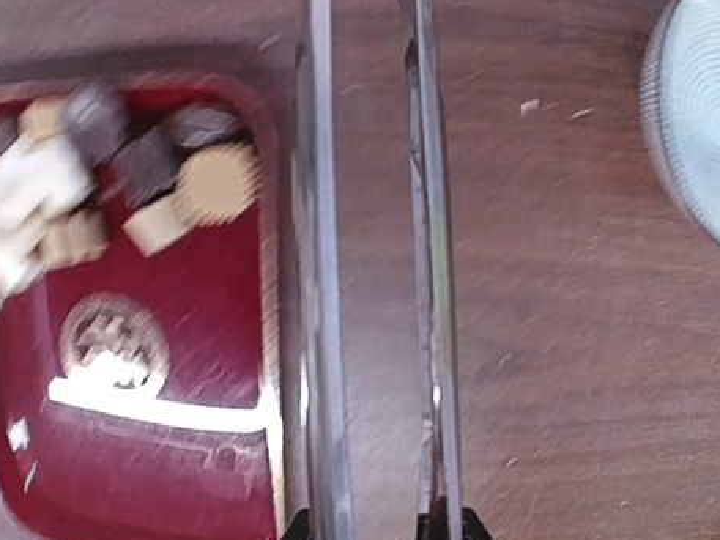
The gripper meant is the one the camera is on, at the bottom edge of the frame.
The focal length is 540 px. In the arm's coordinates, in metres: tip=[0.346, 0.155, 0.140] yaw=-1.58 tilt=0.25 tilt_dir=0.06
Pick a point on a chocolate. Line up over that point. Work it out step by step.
Chocolate: at (144, 162)
Going straight down, the gripper lands at: (390, 325)
Error right in the picture: about -0.093 m
Error up in the picture: about 0.071 m
Picture right, in the arm's axes = (cos(yaw), sin(yaw)) = (cos(-1.58), sin(-1.58)) = (-0.009, -1.000)
Picture up, in the arm's axes = (-sin(yaw), cos(yaw)) = (1.000, -0.009)
Move = error right * picture right + error up * picture up = -0.093 * (-0.009, -1.000) + 0.071 * (1.000, -0.009) = (0.072, 0.092) m
New position = tip + move = (0.346, 0.155) + (0.072, 0.092) = (0.418, 0.247) m
Length of the move = sqrt(0.072^2 + 0.092^2) = 0.117 m
Lined up to begin with (within 0.02 m)? 0.117 >= 0.02, so no
